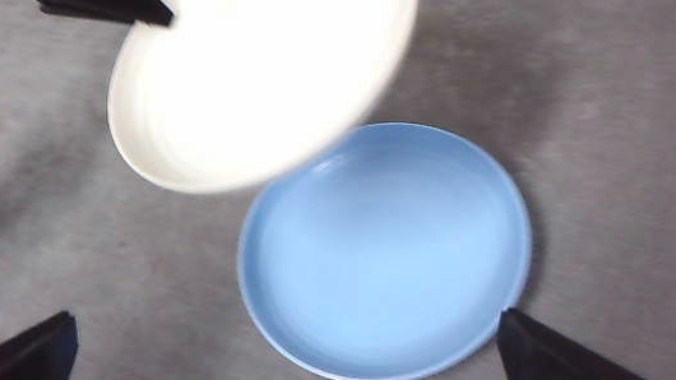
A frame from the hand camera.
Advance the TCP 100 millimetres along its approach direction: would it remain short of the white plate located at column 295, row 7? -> Yes.
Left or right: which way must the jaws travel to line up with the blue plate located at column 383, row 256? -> right
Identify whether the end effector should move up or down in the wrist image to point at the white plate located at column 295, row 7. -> up
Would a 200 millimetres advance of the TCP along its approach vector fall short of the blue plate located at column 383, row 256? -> Yes.
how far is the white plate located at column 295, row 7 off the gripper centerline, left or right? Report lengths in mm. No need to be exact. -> 5 to the right
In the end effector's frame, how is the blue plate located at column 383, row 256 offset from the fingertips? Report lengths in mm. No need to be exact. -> 69 to the right, 123 down, 265 forward
